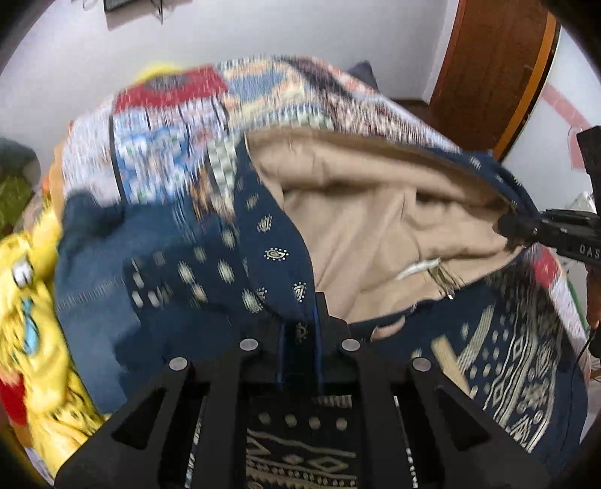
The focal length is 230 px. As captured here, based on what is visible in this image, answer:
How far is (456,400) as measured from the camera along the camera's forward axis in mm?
43

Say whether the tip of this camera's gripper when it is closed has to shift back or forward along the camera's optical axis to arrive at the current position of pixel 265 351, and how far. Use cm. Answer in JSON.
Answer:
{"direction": "back", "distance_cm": 5.8}

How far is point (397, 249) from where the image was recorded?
17.8 centimetres

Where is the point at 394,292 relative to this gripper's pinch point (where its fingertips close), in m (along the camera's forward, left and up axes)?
(0.040, -0.075, -0.005)

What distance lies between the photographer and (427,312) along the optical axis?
0.172 meters

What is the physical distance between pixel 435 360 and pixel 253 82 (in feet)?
1.729

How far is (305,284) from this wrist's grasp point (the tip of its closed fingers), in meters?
0.034

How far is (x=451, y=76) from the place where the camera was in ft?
4.075

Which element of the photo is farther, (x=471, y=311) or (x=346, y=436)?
(x=471, y=311)

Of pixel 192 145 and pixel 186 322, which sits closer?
pixel 186 322

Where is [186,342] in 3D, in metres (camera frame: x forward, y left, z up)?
(0.154, 0.090, -0.078)

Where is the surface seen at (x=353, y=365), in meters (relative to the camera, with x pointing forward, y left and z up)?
(0.066, -0.017, -0.040)

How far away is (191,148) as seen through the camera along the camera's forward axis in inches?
13.01

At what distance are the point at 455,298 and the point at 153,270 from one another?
0.288m

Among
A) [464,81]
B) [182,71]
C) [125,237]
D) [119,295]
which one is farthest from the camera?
[464,81]

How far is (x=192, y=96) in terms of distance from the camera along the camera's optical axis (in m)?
0.350

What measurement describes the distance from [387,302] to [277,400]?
110 millimetres

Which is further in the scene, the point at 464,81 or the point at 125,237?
the point at 464,81

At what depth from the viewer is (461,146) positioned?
1.501 metres

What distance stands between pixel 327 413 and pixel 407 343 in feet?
0.271

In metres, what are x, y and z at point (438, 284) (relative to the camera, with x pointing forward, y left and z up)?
(0.171, -0.118, -0.036)

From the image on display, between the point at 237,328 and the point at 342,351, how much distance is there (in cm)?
11.7

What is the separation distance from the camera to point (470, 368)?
0.448ft

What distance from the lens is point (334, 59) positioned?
1.099 meters

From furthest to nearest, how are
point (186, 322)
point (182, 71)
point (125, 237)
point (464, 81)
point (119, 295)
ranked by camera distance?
point (464, 81) > point (182, 71) > point (125, 237) > point (119, 295) > point (186, 322)

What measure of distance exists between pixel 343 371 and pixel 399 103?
7.043 feet

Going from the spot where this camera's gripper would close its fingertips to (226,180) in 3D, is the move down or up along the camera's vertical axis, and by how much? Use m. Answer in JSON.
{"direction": "up", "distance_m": 0.115}
